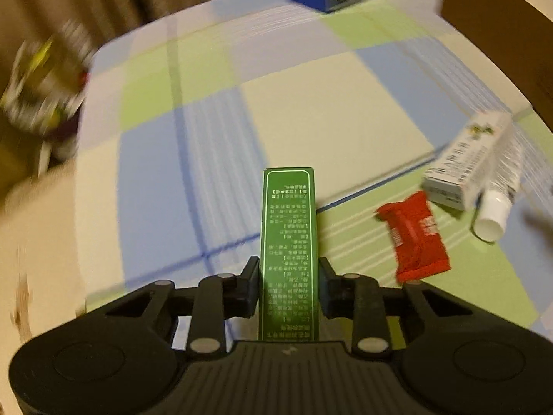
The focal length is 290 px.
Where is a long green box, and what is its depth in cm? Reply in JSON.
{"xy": [288, 237], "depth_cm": 14.1}
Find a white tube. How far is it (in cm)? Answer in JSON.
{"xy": [496, 202], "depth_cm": 18.2}
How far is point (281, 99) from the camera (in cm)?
27.9
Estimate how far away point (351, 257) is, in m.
0.20
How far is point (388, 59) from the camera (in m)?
0.31
